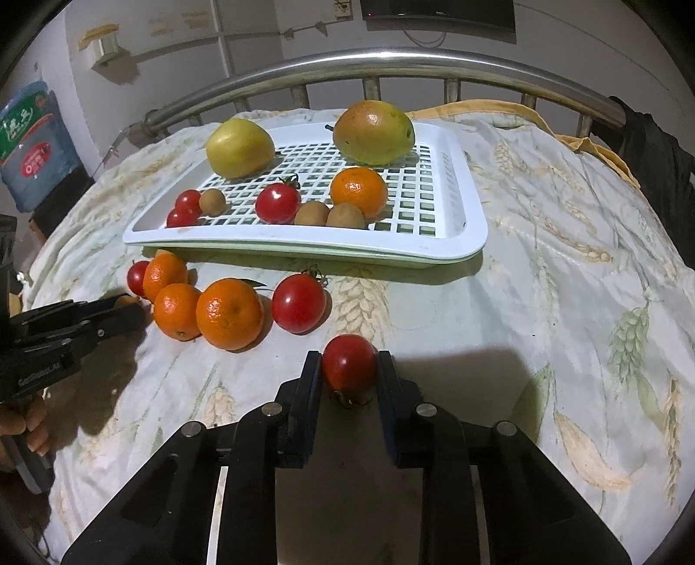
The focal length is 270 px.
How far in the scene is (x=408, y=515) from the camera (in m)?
0.079

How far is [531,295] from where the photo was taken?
0.140 meters

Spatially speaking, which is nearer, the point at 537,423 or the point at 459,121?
the point at 537,423

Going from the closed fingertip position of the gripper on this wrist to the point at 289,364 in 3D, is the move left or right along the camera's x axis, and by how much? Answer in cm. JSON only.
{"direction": "left", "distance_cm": 3.1}

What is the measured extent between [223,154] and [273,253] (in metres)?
0.145

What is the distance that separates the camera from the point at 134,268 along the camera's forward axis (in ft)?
0.563

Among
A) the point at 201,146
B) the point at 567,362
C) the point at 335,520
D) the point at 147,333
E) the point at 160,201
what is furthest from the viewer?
the point at 201,146

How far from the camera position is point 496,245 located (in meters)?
0.171

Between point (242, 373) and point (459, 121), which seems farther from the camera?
point (459, 121)

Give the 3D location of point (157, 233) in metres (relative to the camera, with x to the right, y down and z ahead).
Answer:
(-0.154, -0.047, 0.175)

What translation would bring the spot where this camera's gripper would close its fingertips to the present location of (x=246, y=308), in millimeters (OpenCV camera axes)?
(-53, -27, 4)

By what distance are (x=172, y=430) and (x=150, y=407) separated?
23mm

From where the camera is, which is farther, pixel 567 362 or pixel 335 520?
pixel 567 362

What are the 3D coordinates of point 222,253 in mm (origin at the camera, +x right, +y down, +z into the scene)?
(-98, -29, 196)

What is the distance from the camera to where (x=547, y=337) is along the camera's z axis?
0.119 m

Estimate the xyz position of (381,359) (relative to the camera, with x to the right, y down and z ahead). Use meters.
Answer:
(0.015, 0.028, 0.108)

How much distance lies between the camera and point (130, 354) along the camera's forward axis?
14.2 cm

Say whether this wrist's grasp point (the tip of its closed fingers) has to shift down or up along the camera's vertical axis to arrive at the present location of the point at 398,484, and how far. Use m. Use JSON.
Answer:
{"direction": "down", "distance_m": 0.045}

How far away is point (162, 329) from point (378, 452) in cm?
14.1

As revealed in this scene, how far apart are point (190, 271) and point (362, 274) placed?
0.449ft

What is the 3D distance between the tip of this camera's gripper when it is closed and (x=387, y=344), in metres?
0.023

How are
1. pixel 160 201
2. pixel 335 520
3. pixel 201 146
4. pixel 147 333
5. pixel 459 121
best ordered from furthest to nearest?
pixel 201 146
pixel 459 121
pixel 160 201
pixel 147 333
pixel 335 520

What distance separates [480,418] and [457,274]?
0.087 metres

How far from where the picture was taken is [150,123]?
0.455 m

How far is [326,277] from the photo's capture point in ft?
0.558

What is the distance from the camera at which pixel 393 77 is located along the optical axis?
0.341 meters

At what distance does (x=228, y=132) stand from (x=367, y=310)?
23.4 centimetres
